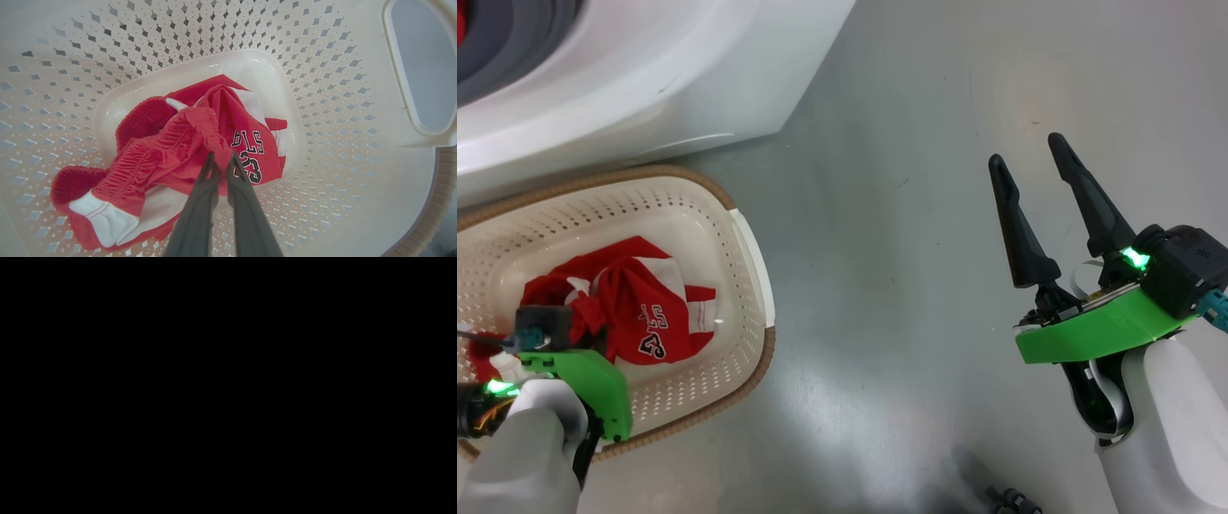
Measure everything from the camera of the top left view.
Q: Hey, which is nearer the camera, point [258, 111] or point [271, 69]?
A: For point [258, 111] versus point [271, 69], closer to the camera is point [258, 111].
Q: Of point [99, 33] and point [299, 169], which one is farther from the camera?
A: Seen from the camera, of point [299, 169] and point [99, 33] the further one is point [299, 169].
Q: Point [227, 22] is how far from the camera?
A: From the look of it, point [227, 22] is 0.160 m from the camera.
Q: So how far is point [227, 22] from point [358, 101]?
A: Point [358, 101] lies at a distance from point [227, 22] of about 0.134 m.
